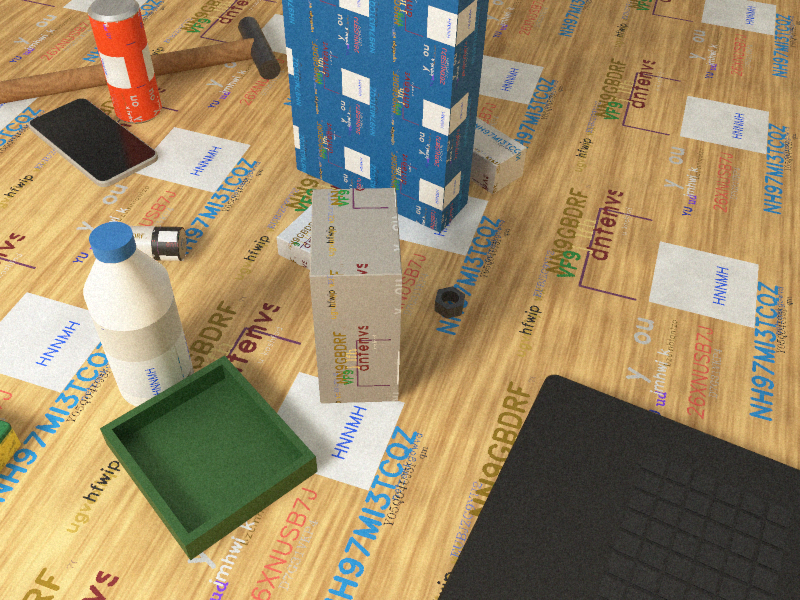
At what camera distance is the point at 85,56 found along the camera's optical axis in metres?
1.051

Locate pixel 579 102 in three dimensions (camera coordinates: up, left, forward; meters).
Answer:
(0.239, -0.217, 1.005)

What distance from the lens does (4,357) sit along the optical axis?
2.376ft

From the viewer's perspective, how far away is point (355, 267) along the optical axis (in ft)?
1.938

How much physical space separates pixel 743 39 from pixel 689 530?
2.501 ft

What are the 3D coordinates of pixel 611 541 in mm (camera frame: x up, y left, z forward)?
(-176, -154, 606)

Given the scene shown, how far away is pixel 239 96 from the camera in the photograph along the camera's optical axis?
0.999m

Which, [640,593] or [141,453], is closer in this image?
[640,593]

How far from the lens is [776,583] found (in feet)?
1.924

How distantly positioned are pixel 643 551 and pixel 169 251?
492 millimetres

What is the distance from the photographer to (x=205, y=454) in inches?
25.95

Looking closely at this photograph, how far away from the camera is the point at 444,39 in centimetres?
68.9

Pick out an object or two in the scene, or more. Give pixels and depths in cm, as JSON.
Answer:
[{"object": "hammer", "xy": [162, 66], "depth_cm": 100.8}, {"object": "can", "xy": [125, 59], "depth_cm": 89.3}]

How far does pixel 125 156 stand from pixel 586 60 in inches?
22.99

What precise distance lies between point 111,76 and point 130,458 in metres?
0.472

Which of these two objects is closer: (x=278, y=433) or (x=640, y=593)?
(x=640, y=593)

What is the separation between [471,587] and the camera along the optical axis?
0.581 meters

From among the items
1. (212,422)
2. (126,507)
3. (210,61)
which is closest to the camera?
(126,507)
